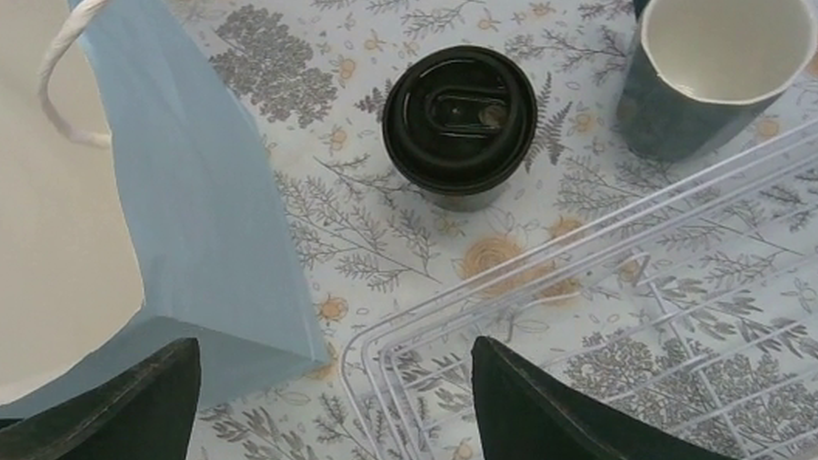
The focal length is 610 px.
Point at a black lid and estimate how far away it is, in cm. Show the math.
Position in the image: (460, 110)
Edges: (383, 120), (535, 120)
Size in the image = 535 − 383 = 152 px
Physical size ≈ 8.7 cm
Depth = focal length × physical size / size in the image = 610 × 8.7 / 152 = 34.9 cm
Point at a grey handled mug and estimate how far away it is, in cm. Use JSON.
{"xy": [727, 33], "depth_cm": 33.1}
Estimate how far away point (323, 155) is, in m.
0.471
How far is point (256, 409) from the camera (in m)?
0.444
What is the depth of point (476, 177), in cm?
34.6
